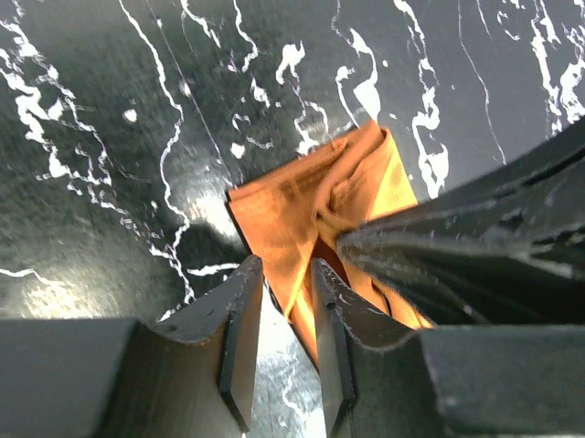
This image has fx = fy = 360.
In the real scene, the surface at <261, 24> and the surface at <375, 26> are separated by 66 mm, point to point.
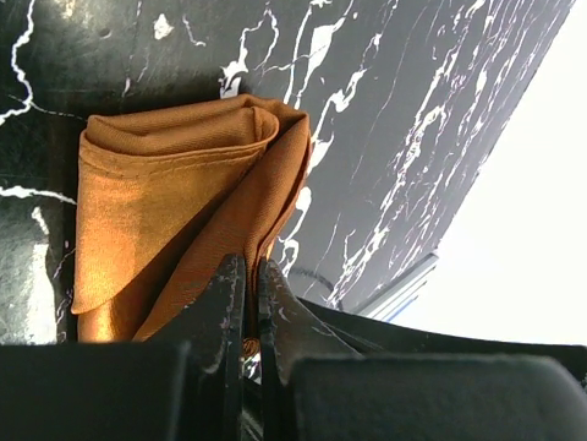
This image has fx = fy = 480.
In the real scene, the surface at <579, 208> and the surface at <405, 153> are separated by 336 mm, point to point.
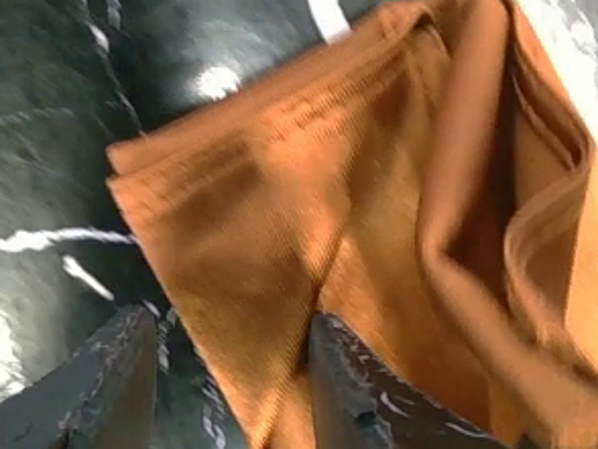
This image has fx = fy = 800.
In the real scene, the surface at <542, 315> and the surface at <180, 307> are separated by 67 mm, point to point.
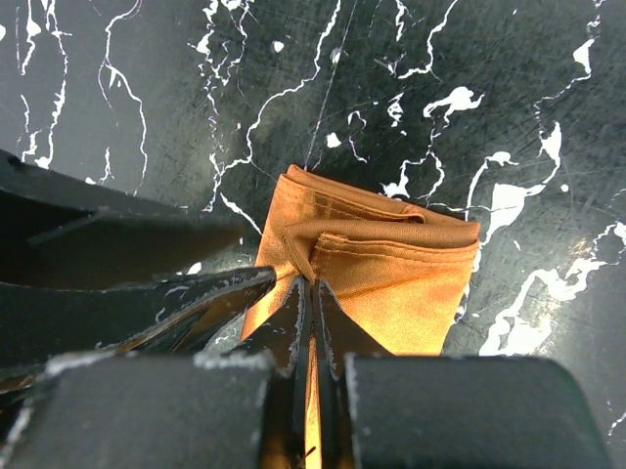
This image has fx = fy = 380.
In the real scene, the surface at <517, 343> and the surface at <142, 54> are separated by 225 mm, point to point.
